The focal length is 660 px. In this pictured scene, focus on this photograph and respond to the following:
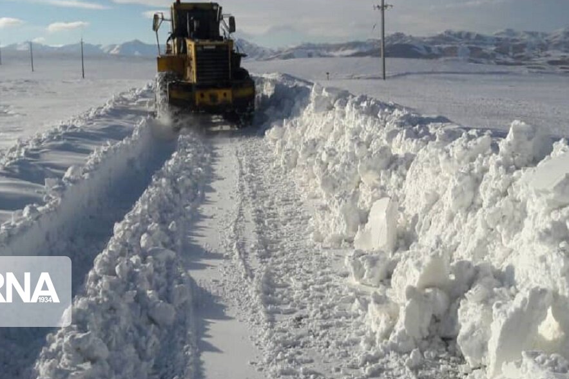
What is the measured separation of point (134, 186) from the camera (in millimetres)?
10208

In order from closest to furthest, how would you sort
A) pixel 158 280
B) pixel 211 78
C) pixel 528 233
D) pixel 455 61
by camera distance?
pixel 528 233
pixel 158 280
pixel 211 78
pixel 455 61

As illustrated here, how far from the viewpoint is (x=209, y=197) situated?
31.3 ft

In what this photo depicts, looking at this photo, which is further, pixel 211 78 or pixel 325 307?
pixel 211 78

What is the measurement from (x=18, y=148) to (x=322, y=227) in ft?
21.0

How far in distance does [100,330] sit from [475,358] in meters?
2.71

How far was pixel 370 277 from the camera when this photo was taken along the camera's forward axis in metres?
6.09

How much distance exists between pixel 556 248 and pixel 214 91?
41.7ft

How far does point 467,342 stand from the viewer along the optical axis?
15.1 ft

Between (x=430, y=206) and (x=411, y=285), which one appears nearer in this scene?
(x=411, y=285)

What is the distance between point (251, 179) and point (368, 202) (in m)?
3.40

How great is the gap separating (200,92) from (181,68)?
2101 mm

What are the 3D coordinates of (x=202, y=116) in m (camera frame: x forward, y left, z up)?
(18.11, 2.26, 2.03)

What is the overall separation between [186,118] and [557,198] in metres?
13.5

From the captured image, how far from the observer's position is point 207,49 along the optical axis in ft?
55.4

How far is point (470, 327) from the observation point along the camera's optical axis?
15.2 ft

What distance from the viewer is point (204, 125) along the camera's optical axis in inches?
685

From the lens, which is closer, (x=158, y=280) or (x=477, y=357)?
(x=477, y=357)

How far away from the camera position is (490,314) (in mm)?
4556

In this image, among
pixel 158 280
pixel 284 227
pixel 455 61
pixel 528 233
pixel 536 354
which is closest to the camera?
pixel 536 354

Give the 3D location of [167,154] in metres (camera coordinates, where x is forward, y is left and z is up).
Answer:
(13.10, 2.34, 0.71)

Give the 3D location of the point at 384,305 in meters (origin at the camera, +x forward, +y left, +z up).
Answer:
(5.17, -0.78, -0.91)

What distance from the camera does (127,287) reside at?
573 centimetres
